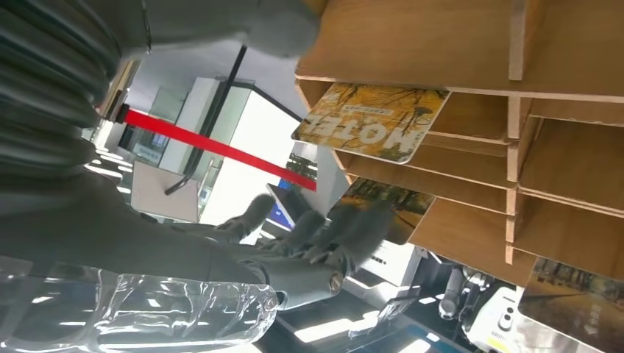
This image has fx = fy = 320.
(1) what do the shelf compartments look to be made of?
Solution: Wood, or wood-look board
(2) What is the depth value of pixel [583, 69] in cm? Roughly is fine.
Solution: About 9 cm
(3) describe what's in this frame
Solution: A tilted view of a grey robotic hand and arm beside brown shelving that holds picture cards, with a red strip and a bright room behind.
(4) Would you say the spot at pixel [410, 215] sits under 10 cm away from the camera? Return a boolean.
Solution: False
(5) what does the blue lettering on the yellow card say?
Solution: Lettering is white, not blue; it reads MOTEL
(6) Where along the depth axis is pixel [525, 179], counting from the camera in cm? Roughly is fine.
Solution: About 13 cm
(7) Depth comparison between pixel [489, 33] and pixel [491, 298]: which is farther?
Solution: Pixel [491, 298]
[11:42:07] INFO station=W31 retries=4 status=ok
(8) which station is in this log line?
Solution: W31
